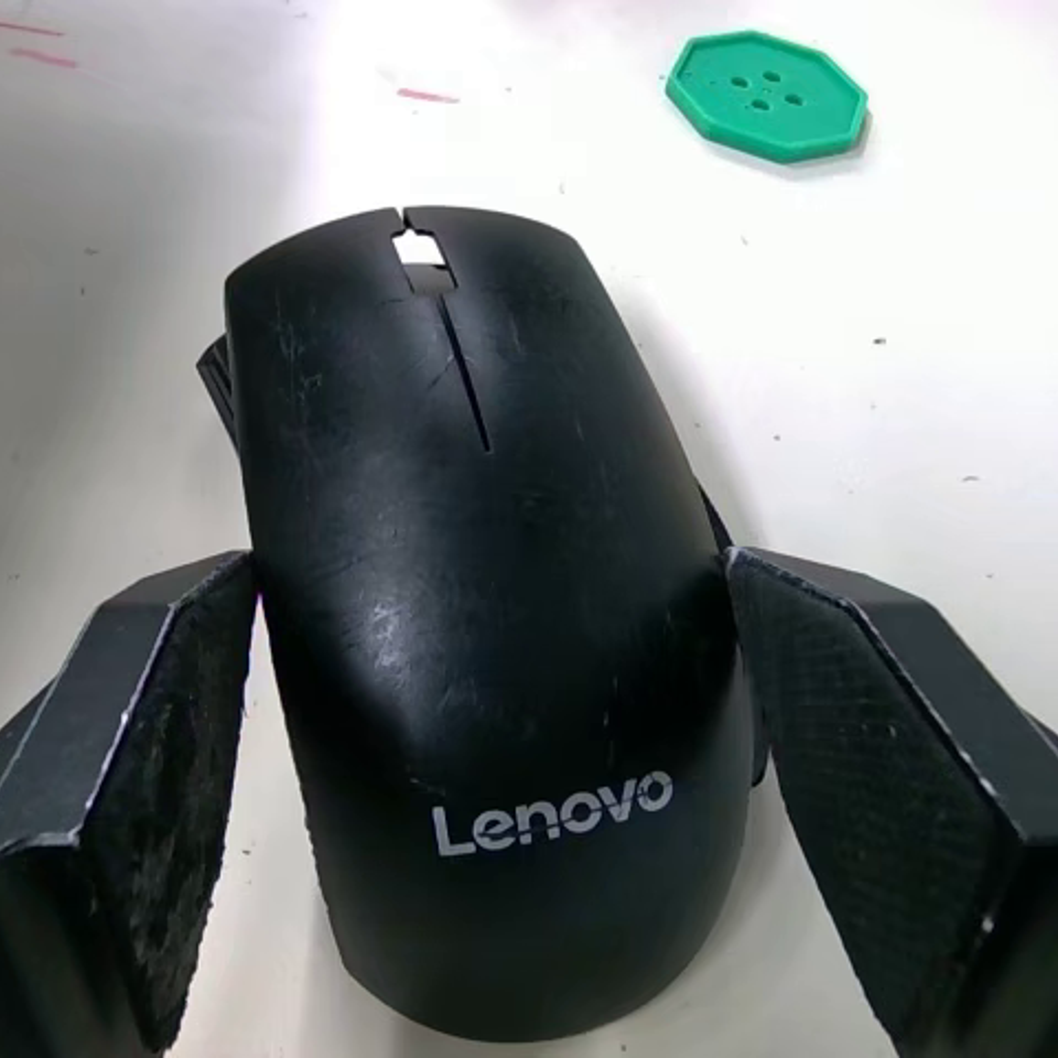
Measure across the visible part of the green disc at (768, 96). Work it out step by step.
Physical span: about 4.9 cm
Edge pixels: (674, 67), (861, 126)
Span in the image = sqrt((861 - 674)^2 + (126 - 67)^2) = 196 px
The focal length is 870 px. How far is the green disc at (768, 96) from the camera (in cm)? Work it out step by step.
Distance from the camera = focal length * physical span / span in the image = 870 * 4.9 / 196 = 21.8 cm
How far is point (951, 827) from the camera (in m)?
0.062
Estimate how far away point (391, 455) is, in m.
0.111
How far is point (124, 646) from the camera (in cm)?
7.0
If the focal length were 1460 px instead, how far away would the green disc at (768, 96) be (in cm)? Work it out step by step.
Distance from the camera = focal length * physical span / span in the image = 1460 * 4.9 / 196 = 36.5 cm
